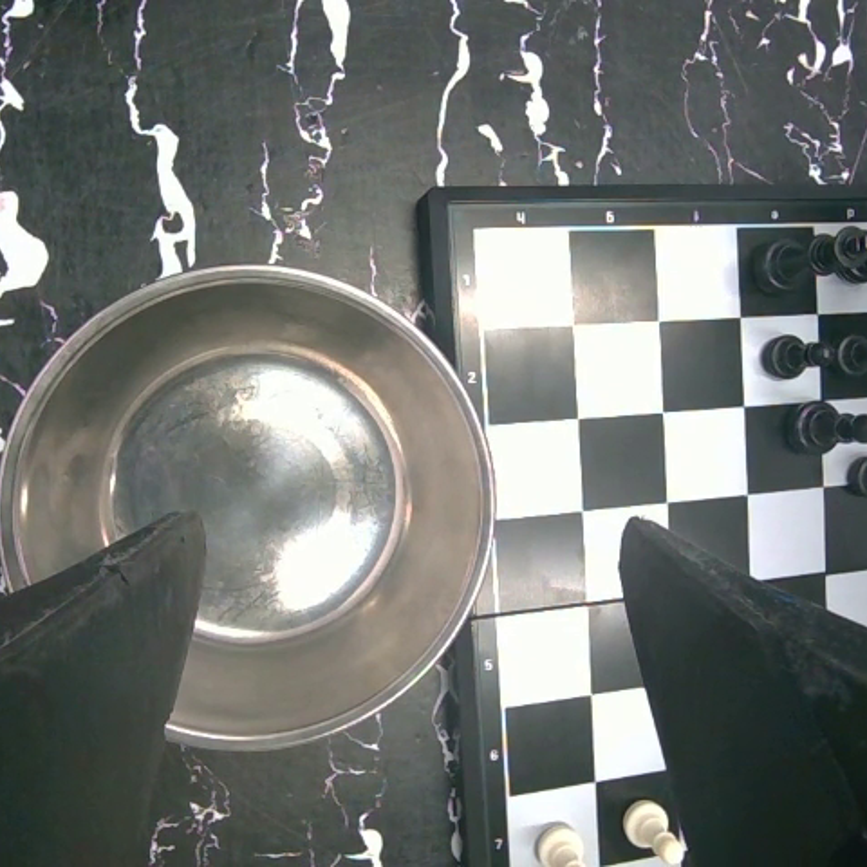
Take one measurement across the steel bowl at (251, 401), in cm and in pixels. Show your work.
True size ~ 13.8 cm
Opposite edges: (79, 331), (431, 664)
Size in pixels = sqrt((431 - 79)**2 + (664 - 331)**2) = 485 px
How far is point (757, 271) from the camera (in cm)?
27.4
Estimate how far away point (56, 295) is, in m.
0.246
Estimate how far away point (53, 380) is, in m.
0.209
